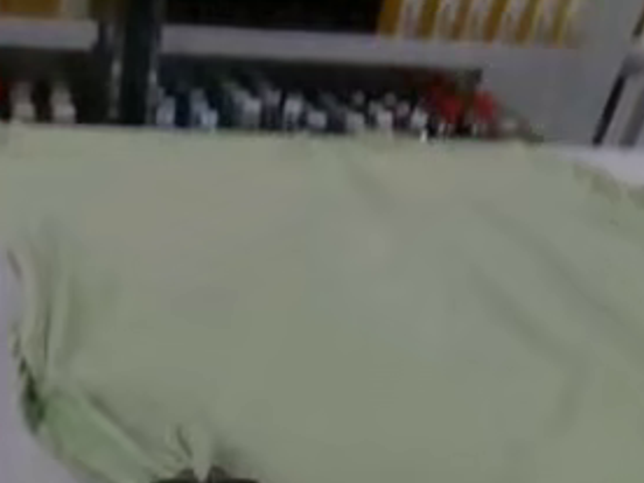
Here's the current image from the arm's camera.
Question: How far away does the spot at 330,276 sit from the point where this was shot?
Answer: The depth of the spot at 330,276 is 18.8 inches.

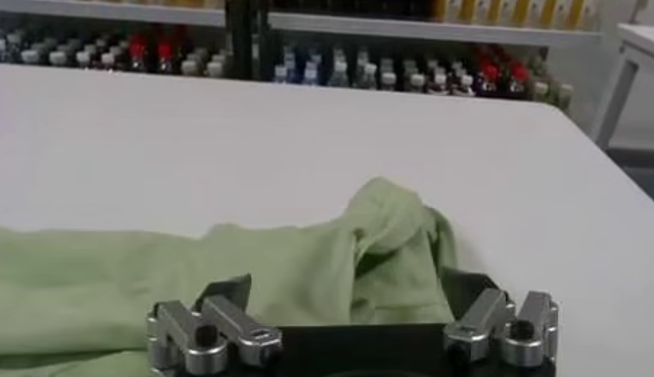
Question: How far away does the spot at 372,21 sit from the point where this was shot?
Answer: The depth of the spot at 372,21 is 47.6 inches.

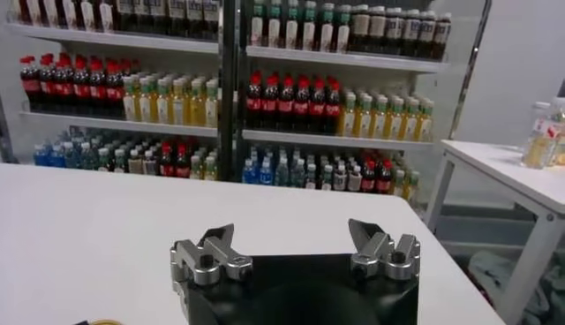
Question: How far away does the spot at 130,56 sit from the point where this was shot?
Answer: The depth of the spot at 130,56 is 58.8 inches.

